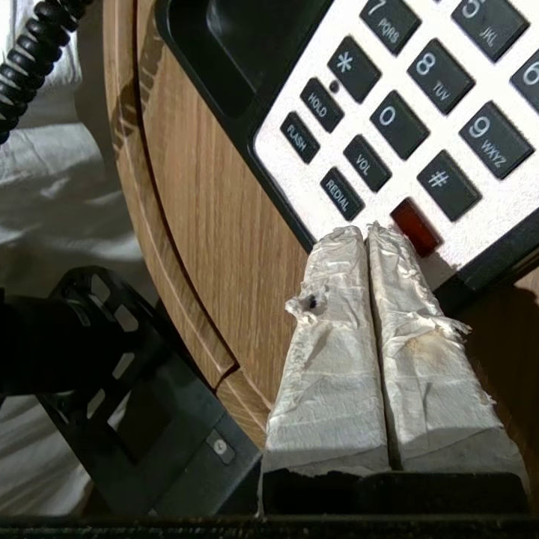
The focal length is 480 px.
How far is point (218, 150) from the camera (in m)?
0.215
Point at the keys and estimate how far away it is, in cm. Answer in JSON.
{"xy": [477, 134], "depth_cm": 10.7}
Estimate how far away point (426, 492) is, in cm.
6.5
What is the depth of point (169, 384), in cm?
43.0
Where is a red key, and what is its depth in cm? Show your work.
Pixel: (416, 227)
Edge pixels: (399, 205), (433, 251)
Apparent span = √((433 - 399)² + (251 - 205)²) = 57 px
Actual span ≈ 1.5 cm
Depth = focal length × actual span / apparent span = 480 × 1.5 / 57 = 12.6 cm
